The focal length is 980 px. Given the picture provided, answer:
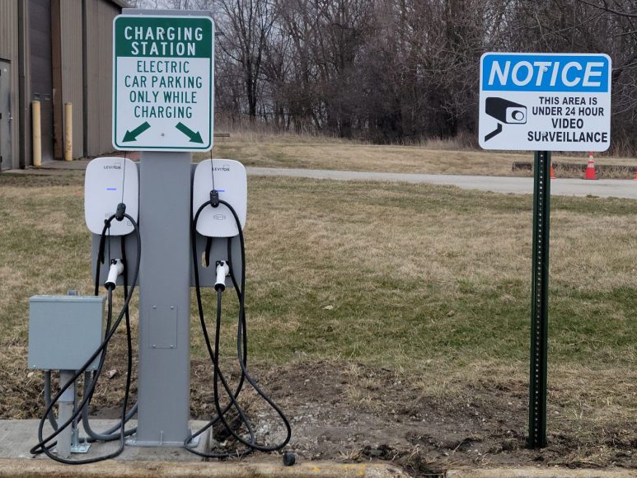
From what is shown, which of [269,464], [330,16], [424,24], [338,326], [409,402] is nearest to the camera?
[269,464]

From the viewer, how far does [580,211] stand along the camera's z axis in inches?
549

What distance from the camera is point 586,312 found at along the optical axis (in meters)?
8.50

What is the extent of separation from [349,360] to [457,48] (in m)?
33.6

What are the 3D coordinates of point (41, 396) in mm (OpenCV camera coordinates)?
(-1786, 1018, 6299)

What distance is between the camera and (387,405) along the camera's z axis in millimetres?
6029

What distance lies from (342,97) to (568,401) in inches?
1851

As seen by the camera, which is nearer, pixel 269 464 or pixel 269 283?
pixel 269 464

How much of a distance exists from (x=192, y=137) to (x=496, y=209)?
9.75 metres

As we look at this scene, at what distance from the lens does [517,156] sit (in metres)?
31.2

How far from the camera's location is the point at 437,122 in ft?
159

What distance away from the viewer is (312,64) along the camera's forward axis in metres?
57.0

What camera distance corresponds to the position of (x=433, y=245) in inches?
436

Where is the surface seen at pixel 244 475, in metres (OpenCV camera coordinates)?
(-0.36, 1.16, 4.80)

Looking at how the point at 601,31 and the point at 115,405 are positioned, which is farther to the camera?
the point at 601,31

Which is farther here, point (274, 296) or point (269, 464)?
point (274, 296)

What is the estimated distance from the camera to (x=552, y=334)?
7982 mm

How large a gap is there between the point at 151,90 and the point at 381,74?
46312mm

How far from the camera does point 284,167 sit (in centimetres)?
2451

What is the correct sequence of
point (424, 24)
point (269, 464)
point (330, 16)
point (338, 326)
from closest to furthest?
1. point (269, 464)
2. point (338, 326)
3. point (424, 24)
4. point (330, 16)

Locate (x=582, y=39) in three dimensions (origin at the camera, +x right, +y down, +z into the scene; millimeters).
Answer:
(5687, -4292, 21044)

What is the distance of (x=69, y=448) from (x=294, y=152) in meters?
23.5

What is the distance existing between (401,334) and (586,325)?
5.14 feet
